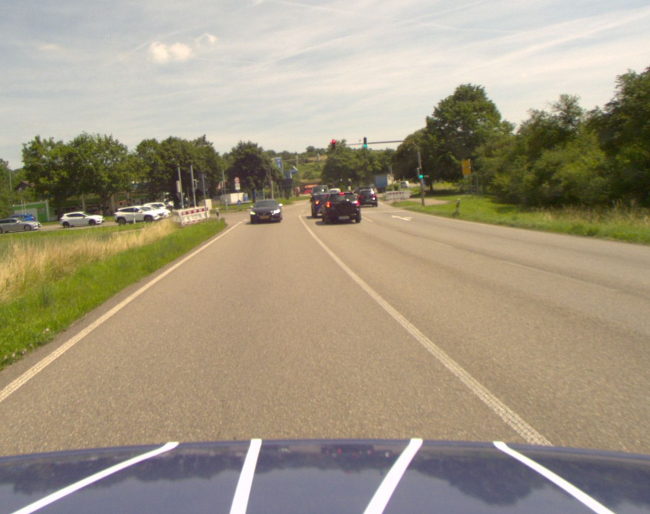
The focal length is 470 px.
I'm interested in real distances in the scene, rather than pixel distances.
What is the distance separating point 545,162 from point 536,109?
5.14 meters

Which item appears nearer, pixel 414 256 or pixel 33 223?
pixel 414 256

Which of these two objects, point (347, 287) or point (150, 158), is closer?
point (347, 287)

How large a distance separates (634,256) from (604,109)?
17.5 meters

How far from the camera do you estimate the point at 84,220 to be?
43.5 meters

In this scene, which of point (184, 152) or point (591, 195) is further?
point (184, 152)

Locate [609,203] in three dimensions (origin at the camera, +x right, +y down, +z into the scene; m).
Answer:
(15.84, -3.22, 29.66)

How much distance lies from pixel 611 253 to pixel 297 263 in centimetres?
730

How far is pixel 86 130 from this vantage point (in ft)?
198

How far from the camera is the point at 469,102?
64.6 meters

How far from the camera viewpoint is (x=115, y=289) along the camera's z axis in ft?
28.4

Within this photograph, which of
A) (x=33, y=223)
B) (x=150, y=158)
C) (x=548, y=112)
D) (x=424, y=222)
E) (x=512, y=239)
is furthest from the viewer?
(x=150, y=158)

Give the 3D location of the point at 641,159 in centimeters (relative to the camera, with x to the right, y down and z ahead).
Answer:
(1609, -524, 2698)

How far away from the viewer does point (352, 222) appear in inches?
1015

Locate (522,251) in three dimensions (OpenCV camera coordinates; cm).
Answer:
(477, -20, 1283)

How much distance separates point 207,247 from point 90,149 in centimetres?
5371

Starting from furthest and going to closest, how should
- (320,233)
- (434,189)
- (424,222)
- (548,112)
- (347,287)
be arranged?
(434,189) → (548,112) → (424,222) → (320,233) → (347,287)

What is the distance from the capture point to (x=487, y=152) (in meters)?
54.0

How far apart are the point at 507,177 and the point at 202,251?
32.6m

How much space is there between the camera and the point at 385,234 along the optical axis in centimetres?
1883

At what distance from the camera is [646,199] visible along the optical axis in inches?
1022

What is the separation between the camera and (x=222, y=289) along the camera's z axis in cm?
875

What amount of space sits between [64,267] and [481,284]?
8.27m
